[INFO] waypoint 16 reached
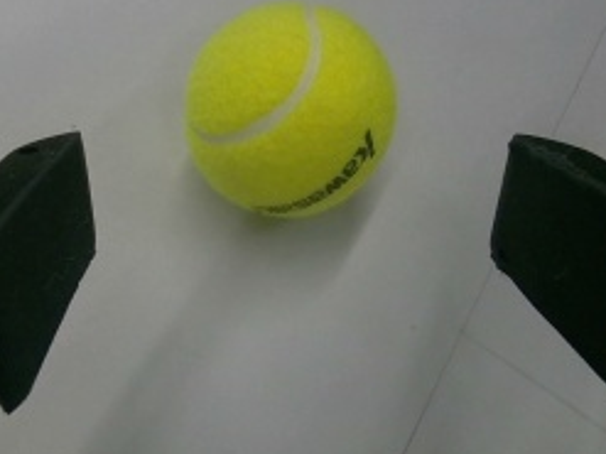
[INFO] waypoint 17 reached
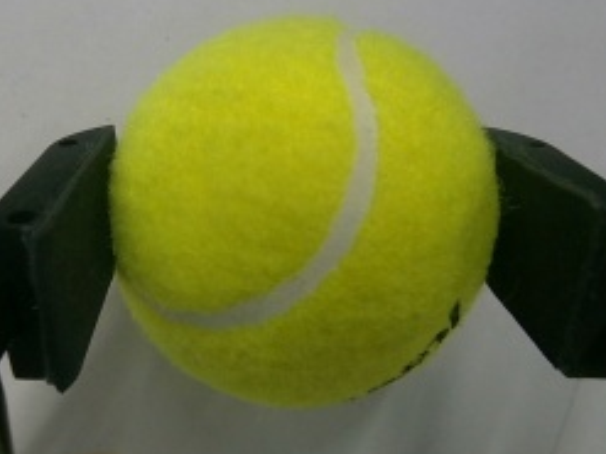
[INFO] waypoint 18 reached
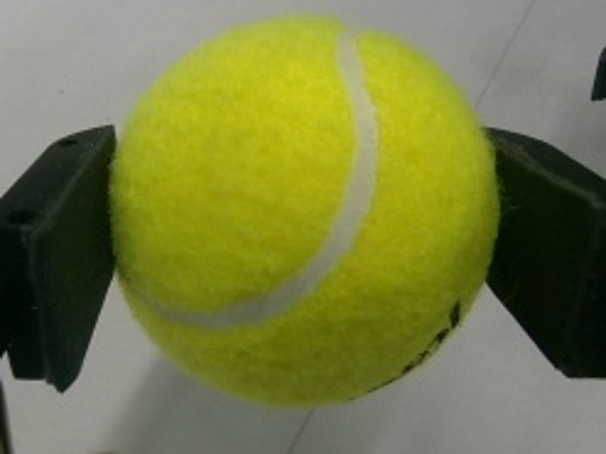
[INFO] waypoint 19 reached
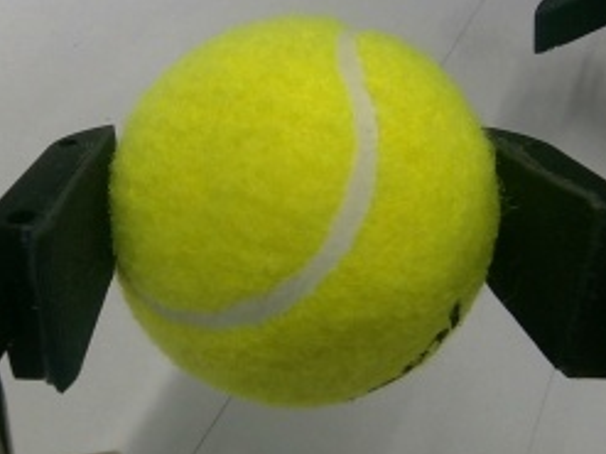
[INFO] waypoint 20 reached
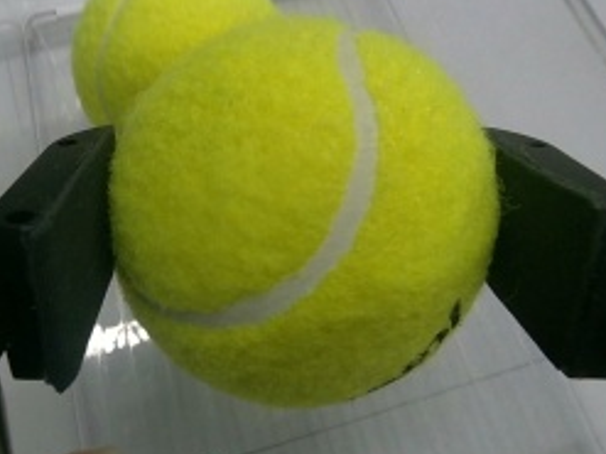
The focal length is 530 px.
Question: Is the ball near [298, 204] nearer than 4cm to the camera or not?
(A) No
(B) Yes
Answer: A

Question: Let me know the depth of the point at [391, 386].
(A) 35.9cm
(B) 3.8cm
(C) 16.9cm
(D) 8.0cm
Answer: C

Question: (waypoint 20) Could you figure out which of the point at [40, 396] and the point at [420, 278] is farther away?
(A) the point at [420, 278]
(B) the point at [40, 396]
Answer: B

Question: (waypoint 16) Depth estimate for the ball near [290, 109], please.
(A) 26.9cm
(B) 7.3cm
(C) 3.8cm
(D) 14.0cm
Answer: D

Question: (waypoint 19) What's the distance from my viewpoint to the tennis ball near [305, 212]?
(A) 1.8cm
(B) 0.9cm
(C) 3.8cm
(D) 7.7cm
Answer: D

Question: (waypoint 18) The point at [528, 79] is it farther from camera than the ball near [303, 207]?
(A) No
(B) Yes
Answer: B

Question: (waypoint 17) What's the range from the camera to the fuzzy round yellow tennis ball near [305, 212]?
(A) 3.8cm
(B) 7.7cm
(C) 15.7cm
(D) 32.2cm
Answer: B

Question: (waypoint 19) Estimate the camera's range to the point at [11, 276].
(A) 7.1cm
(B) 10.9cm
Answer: A

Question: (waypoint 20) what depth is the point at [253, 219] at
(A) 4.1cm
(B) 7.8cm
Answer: B

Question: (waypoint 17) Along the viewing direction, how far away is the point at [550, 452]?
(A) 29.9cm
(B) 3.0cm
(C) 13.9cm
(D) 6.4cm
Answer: C

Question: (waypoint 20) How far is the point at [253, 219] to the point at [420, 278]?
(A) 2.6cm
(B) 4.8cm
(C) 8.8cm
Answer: A

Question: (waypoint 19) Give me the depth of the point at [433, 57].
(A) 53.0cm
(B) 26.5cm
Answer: B

